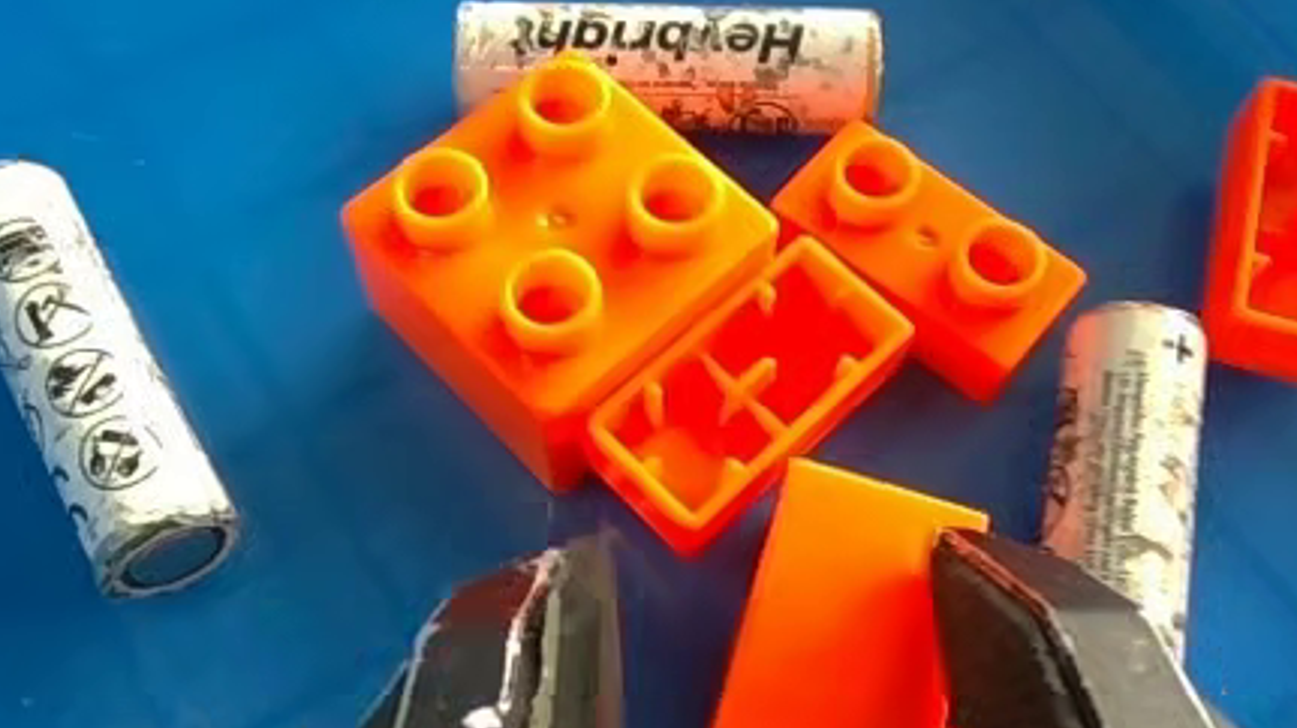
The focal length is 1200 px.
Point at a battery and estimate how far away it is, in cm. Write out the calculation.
Position in the image: (139, 485)
Edges: (20, 406), (145, 348)
Apparent size = sqrt((145 - 20)^2 + (406 - 348)^2) = 138 px
Physical size ≈ 1.3 cm
Depth = focal length * physical size / apparent size = 1200 * 1.3 / 138 = 11.3 cm
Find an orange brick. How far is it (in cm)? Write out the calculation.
Position in the image: (540, 245)
Edges: (436, 368), (672, 132)
Apparent size = sqrt((672 - 436)^2 + (368 - 132)^2) = 334 px
Physical size ≈ 3.3 cm
Depth = focal length * physical size / apparent size = 1200 * 3.3 / 334 = 11.9 cm
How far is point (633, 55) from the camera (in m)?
0.130
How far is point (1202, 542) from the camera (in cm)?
12.1
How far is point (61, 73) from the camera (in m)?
0.145
